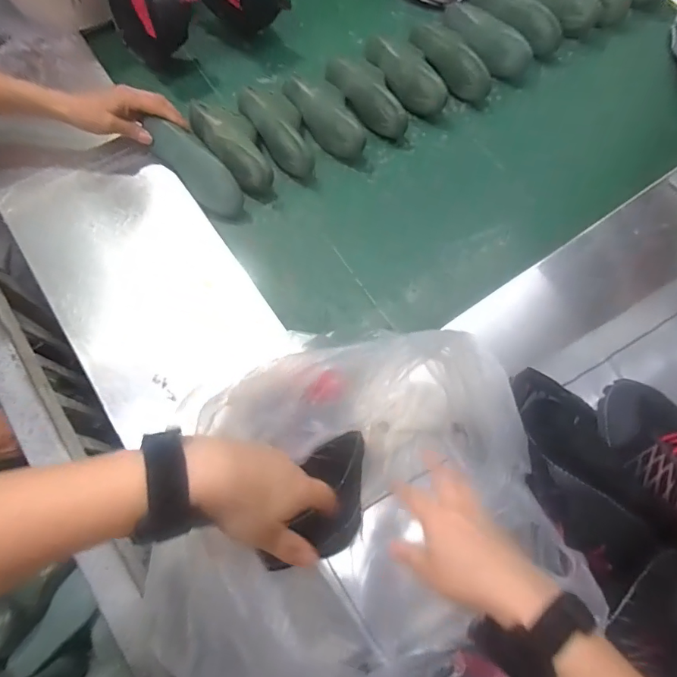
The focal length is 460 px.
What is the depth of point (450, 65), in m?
0.76
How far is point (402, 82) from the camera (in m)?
0.74
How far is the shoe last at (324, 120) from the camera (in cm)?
73.4
